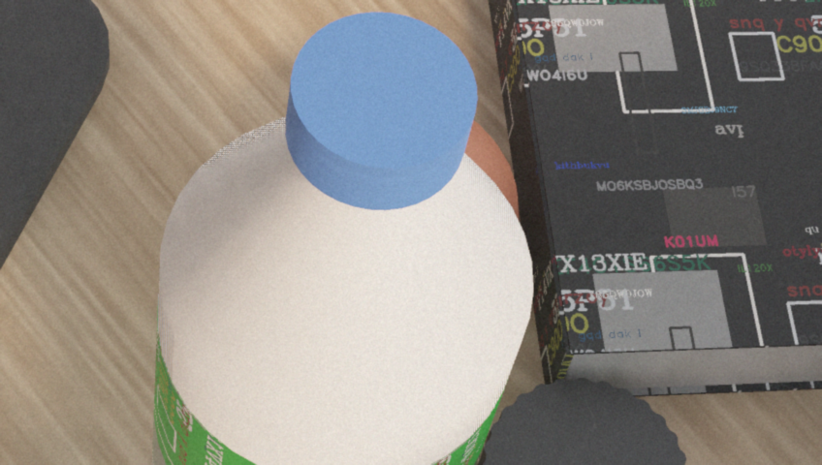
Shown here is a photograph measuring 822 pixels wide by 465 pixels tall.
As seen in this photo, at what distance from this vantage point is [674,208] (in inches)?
20.78

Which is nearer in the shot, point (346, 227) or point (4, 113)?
point (346, 227)

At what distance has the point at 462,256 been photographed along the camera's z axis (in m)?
0.355

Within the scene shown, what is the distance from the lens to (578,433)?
50.7cm

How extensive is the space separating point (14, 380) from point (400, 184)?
213 mm

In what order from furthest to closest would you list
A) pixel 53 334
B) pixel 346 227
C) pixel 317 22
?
pixel 317 22 → pixel 53 334 → pixel 346 227

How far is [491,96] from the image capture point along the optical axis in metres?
0.571

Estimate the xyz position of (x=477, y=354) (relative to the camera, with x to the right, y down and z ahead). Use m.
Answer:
(0.012, 0.022, 0.366)

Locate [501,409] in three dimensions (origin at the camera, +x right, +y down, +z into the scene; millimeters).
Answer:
(23, 45, 524)

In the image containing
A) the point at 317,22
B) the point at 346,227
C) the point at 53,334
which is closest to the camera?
the point at 346,227

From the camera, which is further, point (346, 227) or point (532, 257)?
point (532, 257)

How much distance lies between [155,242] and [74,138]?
0.122 ft

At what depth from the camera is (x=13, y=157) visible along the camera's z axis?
1.743ft

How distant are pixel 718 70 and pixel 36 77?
0.181 m

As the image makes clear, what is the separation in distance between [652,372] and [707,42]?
0.311ft

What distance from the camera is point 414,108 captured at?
0.328 m

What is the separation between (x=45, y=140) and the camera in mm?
535

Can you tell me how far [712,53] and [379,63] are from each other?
0.240 metres

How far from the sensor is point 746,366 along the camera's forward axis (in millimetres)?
526

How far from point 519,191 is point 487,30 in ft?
0.181

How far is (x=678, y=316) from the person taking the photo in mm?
512

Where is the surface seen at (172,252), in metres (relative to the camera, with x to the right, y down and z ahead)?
(-0.043, 0.004, 0.374)

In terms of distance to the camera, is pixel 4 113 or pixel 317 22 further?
pixel 317 22
